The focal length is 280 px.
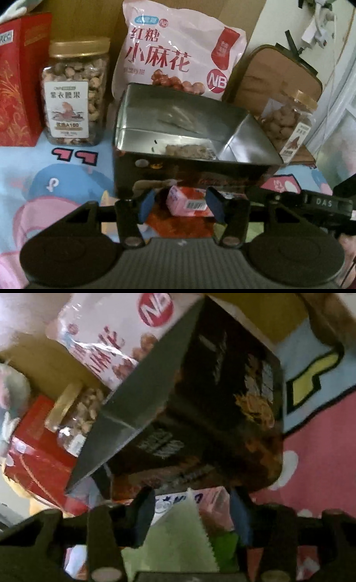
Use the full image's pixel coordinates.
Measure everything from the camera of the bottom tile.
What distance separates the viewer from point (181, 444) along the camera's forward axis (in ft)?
0.496

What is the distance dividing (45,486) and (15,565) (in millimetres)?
477

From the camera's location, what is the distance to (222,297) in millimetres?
283

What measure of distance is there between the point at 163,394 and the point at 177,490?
77 millimetres

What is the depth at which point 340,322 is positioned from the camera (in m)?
0.137

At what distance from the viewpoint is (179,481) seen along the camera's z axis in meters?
0.184

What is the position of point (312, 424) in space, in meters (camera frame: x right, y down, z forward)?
(0.081, -0.007, 0.158)

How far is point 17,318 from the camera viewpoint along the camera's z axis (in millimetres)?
388

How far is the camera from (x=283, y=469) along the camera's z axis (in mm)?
161

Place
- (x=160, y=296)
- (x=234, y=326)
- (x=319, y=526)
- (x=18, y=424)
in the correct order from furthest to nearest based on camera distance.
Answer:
(x=18, y=424)
(x=160, y=296)
(x=234, y=326)
(x=319, y=526)

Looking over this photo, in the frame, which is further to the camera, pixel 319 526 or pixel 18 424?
pixel 18 424

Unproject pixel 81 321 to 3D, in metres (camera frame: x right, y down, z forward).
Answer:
(-0.119, -0.140, 0.316)

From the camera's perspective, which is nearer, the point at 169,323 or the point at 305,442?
the point at 305,442

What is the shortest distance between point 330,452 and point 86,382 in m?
0.401

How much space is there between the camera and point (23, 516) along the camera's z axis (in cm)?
81.3

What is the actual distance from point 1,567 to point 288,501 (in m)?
0.135

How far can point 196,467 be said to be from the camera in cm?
16.6

